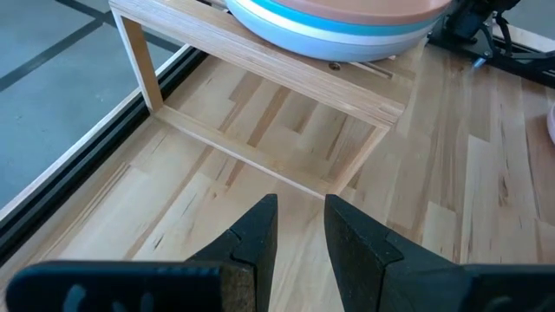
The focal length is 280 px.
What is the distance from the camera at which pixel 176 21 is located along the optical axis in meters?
0.215

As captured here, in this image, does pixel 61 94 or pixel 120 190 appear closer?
pixel 120 190

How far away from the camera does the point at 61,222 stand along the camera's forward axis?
277 millimetres

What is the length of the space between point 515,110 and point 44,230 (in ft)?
2.208

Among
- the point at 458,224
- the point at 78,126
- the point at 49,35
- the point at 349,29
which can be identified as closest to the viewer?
the point at 349,29

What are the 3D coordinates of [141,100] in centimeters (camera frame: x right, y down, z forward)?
(-17.3, -7.4, 35.1)

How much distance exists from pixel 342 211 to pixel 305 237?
0.225m

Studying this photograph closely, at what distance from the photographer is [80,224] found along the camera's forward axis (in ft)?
0.914

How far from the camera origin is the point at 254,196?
1.052 ft

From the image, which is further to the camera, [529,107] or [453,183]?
[529,107]

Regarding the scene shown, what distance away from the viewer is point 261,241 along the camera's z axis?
0.067m

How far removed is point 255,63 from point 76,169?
0.223 m

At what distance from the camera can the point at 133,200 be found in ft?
0.981

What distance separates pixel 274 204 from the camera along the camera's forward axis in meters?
0.093

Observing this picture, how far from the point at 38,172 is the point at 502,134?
5.087 feet

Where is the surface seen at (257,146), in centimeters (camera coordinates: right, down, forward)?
(-2.7, -1.6, 35.8)

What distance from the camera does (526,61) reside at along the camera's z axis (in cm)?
50.5
